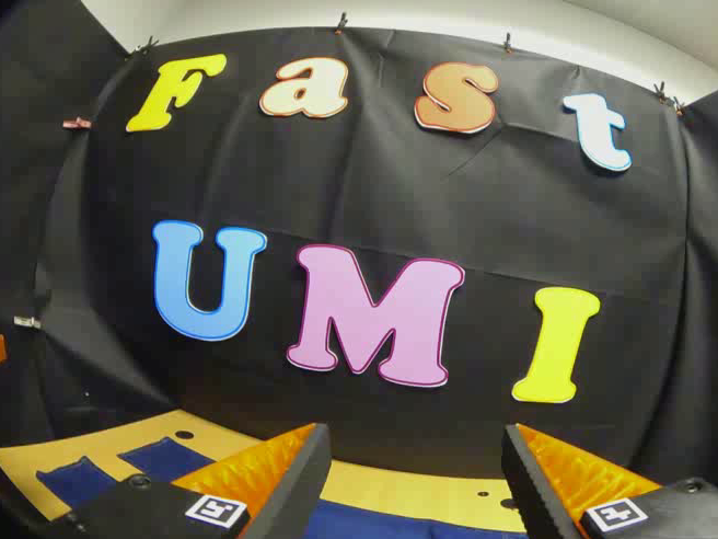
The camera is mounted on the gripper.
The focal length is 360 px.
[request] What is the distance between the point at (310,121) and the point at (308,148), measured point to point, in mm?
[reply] 89
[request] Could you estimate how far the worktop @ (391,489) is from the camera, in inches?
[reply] 25.4
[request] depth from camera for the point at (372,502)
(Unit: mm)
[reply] 581
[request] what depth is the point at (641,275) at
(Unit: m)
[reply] 0.649
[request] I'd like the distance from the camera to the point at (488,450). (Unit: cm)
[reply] 68.7
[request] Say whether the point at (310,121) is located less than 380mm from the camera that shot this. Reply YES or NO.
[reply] NO
